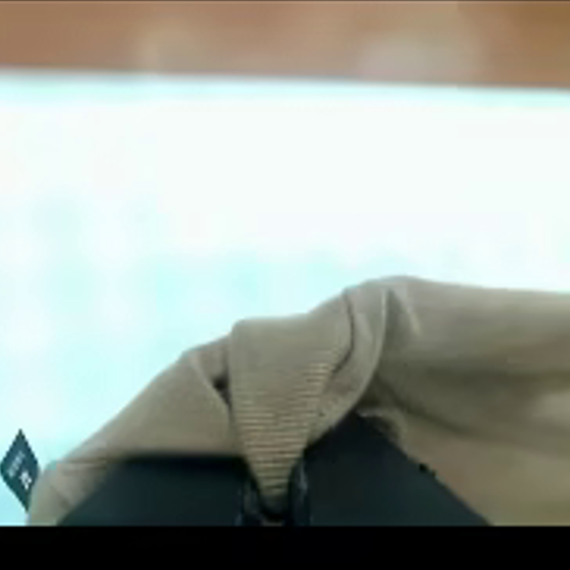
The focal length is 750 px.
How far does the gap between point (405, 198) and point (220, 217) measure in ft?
0.665

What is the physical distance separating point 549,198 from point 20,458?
2.063 feet

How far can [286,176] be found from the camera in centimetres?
76.1

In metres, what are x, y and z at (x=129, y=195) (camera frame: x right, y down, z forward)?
(-0.144, -0.083, 0.698)

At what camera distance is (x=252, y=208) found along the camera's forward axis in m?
0.730

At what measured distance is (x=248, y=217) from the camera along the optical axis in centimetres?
72.3

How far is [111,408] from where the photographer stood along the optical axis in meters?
0.575

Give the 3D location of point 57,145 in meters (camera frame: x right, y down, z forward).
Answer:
(-0.213, -0.131, 0.705)

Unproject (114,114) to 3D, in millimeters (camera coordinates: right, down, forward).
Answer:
(-168, -169, 740)

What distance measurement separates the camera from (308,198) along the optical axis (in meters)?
0.755

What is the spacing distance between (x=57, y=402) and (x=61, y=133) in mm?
279

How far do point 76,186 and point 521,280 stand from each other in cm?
44.9

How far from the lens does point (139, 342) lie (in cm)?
61.7

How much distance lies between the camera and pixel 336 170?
0.784m

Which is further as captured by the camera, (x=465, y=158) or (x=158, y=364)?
(x=465, y=158)

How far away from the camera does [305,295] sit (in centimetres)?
69.3

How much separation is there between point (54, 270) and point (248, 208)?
197 mm

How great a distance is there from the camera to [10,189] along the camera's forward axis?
66.2 cm

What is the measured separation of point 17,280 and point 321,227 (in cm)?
28.9
